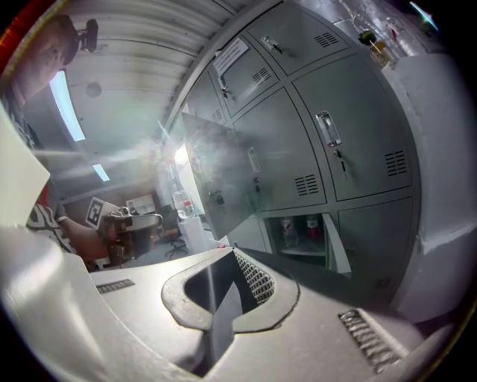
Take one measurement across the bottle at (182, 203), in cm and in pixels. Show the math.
Actual size ≈ 44.5 cm
Opposite edges: (178, 190), (188, 218)
Size in pixels = √((188 − 178)² + (218 − 190)²) = 30 px
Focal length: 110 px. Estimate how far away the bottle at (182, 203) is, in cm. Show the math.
Depth = focal length × actual size / size in pixels = 110 × 44.5 / 30 = 163.2 cm
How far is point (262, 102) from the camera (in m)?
0.357
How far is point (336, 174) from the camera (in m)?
0.268
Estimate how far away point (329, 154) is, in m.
0.268
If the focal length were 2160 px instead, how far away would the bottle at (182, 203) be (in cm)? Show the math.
Depth = focal length × actual size / size in pixels = 2160 × 44.5 / 30 = 3204.0 cm
